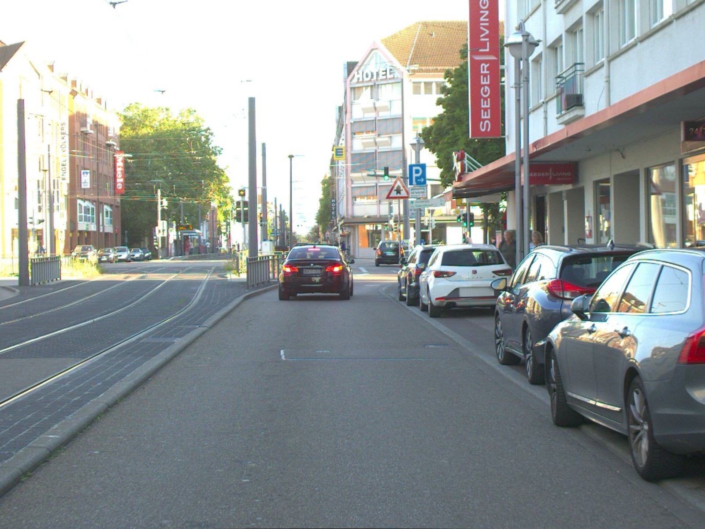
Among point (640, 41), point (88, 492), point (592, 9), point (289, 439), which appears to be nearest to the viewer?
point (88, 492)

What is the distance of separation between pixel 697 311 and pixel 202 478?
3361 mm

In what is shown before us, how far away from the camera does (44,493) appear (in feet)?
30.5

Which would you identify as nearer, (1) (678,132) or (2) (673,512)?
(2) (673,512)

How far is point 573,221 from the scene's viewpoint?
41.6 m

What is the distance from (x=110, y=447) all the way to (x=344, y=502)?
9.76 ft

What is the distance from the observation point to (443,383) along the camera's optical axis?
1671 cm

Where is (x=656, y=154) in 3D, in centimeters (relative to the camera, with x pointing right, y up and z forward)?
(598, 216, 2973)

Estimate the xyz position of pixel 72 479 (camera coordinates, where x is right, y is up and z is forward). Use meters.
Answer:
(-1.82, -1.39, 9.82)

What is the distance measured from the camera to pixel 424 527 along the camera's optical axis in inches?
323

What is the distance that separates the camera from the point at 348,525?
8332 mm

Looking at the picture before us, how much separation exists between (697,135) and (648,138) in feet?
20.3

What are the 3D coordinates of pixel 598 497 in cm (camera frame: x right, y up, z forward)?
(151, -142, 930)

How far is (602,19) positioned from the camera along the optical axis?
1401 inches

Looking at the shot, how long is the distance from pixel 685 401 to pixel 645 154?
2247cm

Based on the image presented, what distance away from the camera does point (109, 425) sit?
12.7 m

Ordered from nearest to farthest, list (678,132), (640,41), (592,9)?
(678,132) → (640,41) → (592,9)

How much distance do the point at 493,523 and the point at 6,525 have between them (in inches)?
105

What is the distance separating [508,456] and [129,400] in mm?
4560

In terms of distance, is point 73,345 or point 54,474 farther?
point 73,345

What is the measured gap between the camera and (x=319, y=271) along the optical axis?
3912 centimetres

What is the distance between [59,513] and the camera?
28.5 feet

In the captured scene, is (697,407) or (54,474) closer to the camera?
(697,407)
